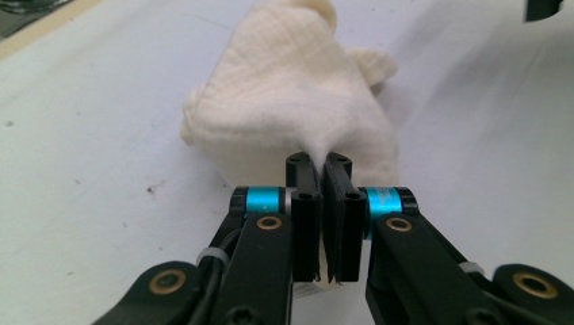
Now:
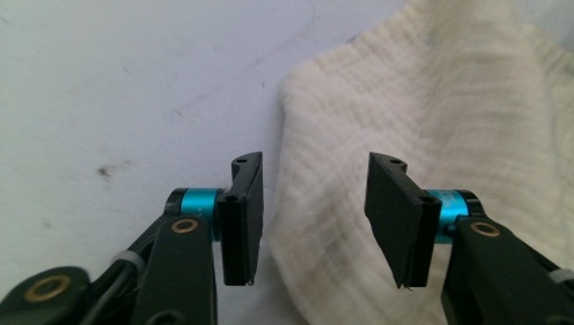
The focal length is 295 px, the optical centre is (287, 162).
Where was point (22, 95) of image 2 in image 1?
[95, 155]
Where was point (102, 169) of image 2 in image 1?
[148, 189]
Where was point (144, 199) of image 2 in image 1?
[175, 202]
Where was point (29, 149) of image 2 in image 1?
[105, 186]
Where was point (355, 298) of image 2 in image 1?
hidden
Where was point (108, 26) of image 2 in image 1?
[137, 99]
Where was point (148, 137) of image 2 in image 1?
[172, 164]
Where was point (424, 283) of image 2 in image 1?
on the gripper
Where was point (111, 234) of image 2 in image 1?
[160, 225]
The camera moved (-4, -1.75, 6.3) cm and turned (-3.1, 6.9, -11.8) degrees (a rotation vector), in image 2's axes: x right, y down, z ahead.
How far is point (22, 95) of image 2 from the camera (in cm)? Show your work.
Match in image 1: (95, 155)
Lens distortion: small
With the camera's turn undone = (95, 155) rotated by (3.1, -6.9, 11.8) degrees = (46, 91)
Parallax in x = 46 - 22 = 24 px
Pixels from centre = 46 - 287 = -241 px
Depth = (focal length * move right - pixels from centre * move ahead) / parallax = (295 * (-4) - (-241) * 6.3) / 24 = (-1180 - (-1518.3)) / 24 = 338.3 / 24 = 14.1 cm
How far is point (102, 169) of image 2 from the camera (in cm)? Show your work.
Match in image 1: (148, 189)
Lens distortion: small
With the camera's turn undone = (148, 189) rotated by (3.1, -6.9, 11.8) degrees = (101, 140)
Parallax in y = 140 - 169 = -29 px
Pixels from centre = 140 - 162 = -22 px
Depth = (focal length * move down - pixels from centre * move ahead) / parallax = (295 * (-1.75) - (-22) * 6.3) / (-29) = (-516.25 - (-138.6)) / (-29) = -377.65 / (-29) = 13.0 cm
